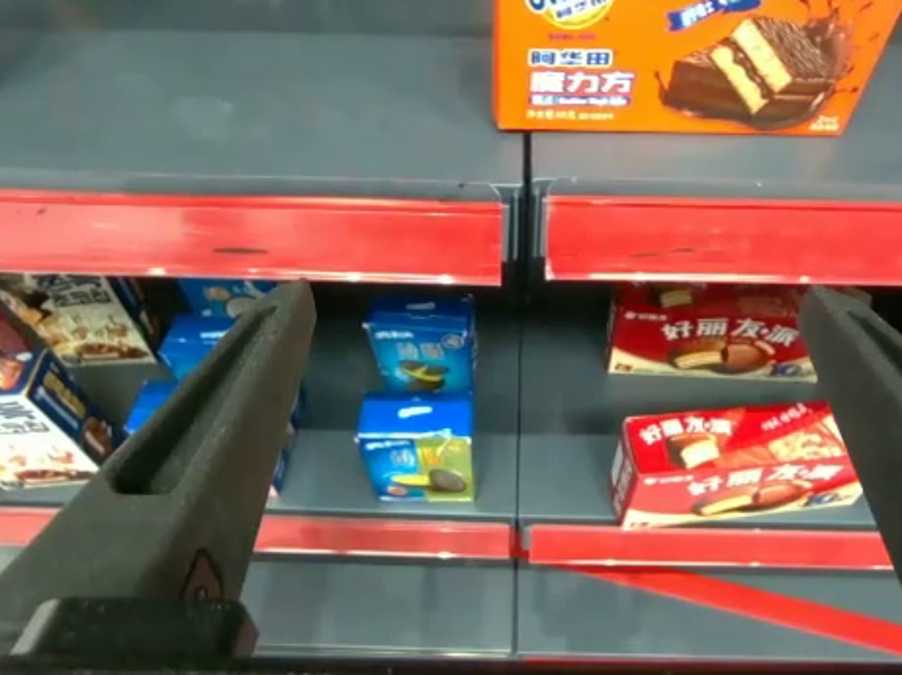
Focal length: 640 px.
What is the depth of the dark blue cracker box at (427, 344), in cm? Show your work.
Actual span ≈ 9.7 cm
Opposite edges: (372, 344), (474, 344)
Apparent span = 474 − 372 = 102 px
Depth = focal length × actual span / apparent span = 640 × 9.7 / 102 = 60.9 cm
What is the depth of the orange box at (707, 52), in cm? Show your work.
Actual span ≈ 16.7 cm
Opposite edges: (496, 52), (881, 52)
Apparent span = 881 − 496 = 385 px
Depth = focal length × actual span / apparent span = 640 × 16.7 / 385 = 27.8 cm
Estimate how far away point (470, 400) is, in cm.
53.7
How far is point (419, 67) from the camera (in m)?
0.355
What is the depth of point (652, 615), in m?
0.903
